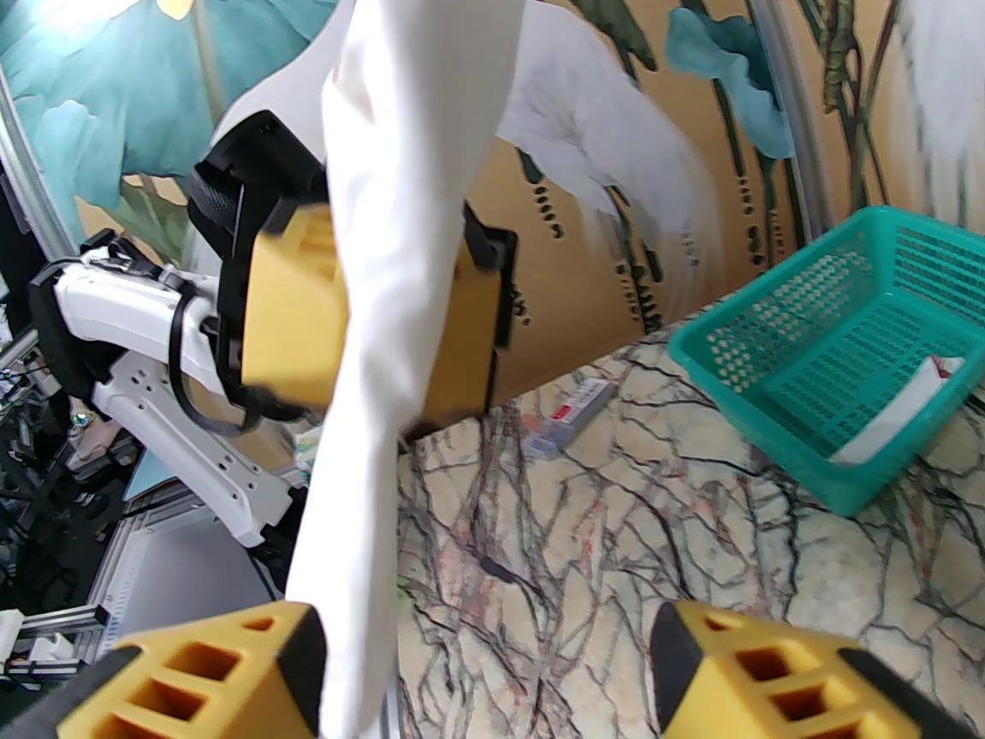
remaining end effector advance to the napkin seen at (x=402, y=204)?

Around 2.7 centimeters

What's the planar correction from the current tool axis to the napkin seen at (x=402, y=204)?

Left 1.6 centimeters / up 5.9 centimeters

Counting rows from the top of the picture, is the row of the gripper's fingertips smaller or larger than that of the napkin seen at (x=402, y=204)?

Larger

